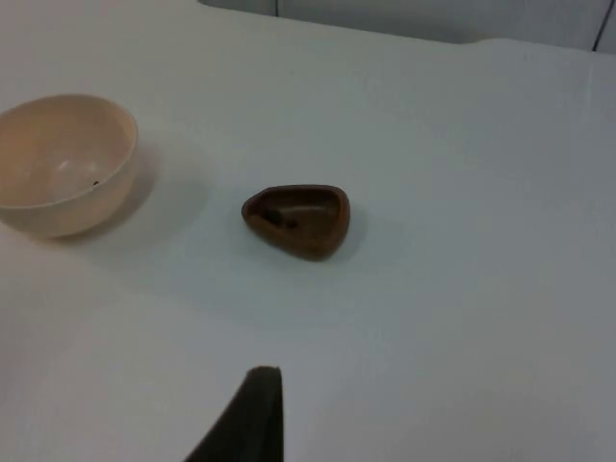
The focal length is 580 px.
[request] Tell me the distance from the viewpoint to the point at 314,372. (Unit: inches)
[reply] Somewhere near 16.8 inches.
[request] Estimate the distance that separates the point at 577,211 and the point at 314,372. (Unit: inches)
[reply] Around 11.1 inches, point to point.
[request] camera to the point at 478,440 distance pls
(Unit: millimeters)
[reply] Depth: 390 millimeters.
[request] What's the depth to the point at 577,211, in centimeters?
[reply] Roughly 52.3 centimeters.
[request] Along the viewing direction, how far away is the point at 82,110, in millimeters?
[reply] 542 millimeters.
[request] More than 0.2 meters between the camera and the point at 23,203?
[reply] yes
